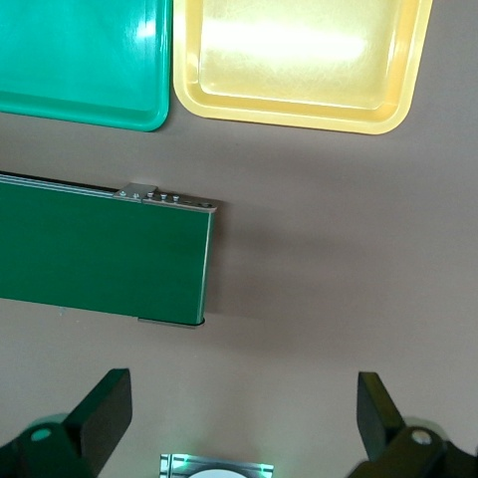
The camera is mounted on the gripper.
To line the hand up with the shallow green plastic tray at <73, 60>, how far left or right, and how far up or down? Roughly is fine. left: 0.22 metres / up: 0.23 metres
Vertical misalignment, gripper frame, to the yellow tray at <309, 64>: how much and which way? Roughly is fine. up: 0.23 metres
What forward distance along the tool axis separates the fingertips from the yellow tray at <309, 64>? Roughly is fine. 0.30 metres
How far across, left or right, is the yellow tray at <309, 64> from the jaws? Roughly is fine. right: 0.05 metres
